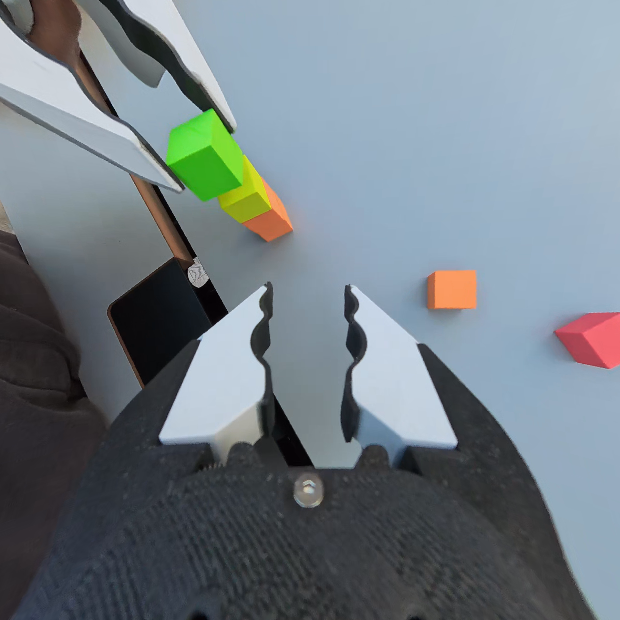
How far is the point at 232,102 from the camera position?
0.807ft

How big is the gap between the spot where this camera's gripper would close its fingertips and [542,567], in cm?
12.9

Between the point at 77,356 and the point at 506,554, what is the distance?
35.3 centimetres

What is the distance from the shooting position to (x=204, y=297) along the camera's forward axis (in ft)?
0.824

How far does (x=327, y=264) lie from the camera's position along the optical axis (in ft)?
0.725

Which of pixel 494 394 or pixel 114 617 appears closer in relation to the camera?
pixel 114 617

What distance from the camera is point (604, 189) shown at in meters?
0.181

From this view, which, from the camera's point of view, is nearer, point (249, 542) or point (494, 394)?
point (249, 542)

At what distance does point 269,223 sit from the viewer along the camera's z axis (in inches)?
7.96

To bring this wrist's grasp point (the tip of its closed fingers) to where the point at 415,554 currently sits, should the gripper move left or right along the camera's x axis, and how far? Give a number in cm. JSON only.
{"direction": "right", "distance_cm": 1.7}

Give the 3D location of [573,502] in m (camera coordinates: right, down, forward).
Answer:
(0.179, 0.131, 0.177)

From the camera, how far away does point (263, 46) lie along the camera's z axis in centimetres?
24.1

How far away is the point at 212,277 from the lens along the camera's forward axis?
9.56 inches

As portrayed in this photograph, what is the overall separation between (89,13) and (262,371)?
0.597 feet

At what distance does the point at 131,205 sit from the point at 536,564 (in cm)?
34.6

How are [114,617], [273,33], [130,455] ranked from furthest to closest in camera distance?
[273,33] → [130,455] → [114,617]

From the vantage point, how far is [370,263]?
0.701ft

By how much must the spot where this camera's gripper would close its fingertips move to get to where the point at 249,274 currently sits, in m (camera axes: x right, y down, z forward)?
(-0.055, -0.018, 0.083)

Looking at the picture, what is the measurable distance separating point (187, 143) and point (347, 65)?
0.192m

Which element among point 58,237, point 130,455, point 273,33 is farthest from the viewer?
point 58,237

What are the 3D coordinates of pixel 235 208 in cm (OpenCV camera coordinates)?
(-4.7, -6.4, 16.4)

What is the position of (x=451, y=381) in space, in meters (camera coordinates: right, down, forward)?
(0.042, 0.021, 0.078)

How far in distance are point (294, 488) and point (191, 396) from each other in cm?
3.8

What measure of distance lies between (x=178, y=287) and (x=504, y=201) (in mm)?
284

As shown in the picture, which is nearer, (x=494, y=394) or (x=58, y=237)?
(x=494, y=394)

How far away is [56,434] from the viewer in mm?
202

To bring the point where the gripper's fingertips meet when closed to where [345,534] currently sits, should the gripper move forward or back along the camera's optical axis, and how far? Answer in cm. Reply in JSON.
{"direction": "back", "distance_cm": 10.8}
